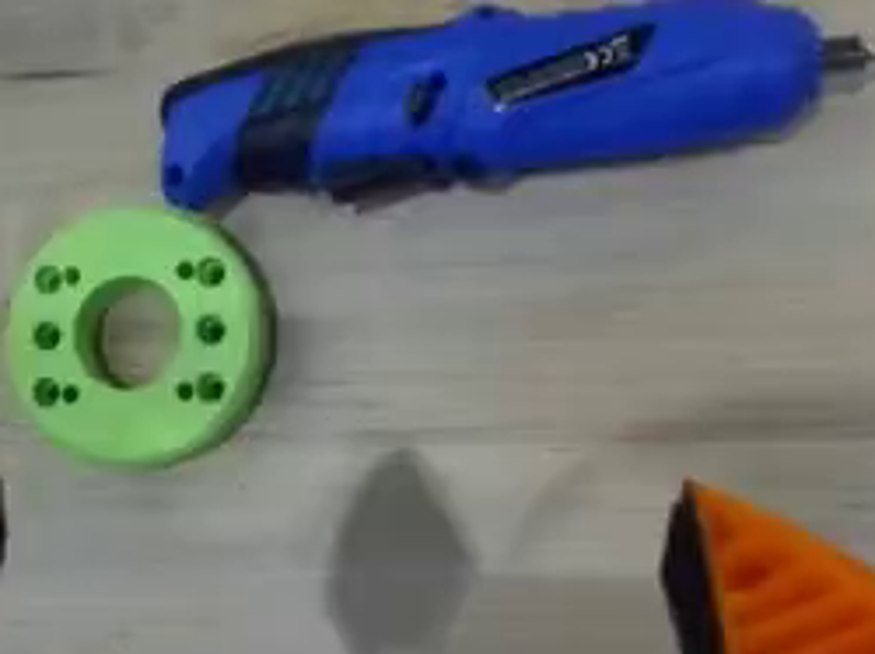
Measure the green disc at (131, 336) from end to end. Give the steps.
Real span ~ 9.1 cm
Opposite edges: (8, 321), (268, 353)
Span in pixels = sqrt((268 - 8)**2 + (353 - 321)**2) = 262 px
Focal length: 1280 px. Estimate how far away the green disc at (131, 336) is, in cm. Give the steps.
Distance = focal length * real span / span in pixels = 1280 * 9.1 / 262 = 44.5 cm
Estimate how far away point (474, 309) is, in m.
0.421
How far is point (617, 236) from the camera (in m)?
0.413
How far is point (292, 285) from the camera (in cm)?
43.5
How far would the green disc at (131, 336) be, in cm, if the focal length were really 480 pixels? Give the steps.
Distance = focal length * real span / span in pixels = 480 * 9.1 / 262 = 16.7 cm
